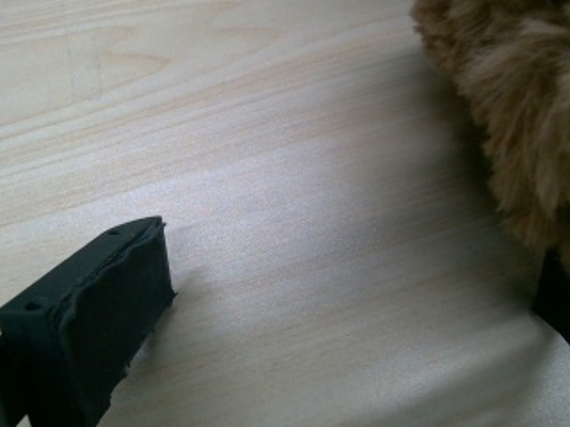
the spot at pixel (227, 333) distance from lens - 10 centimetres.
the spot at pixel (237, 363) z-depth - 9 centimetres.
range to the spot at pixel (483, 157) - 11 centimetres.
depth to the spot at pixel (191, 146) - 12 centimetres.
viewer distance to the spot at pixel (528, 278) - 10 centimetres.
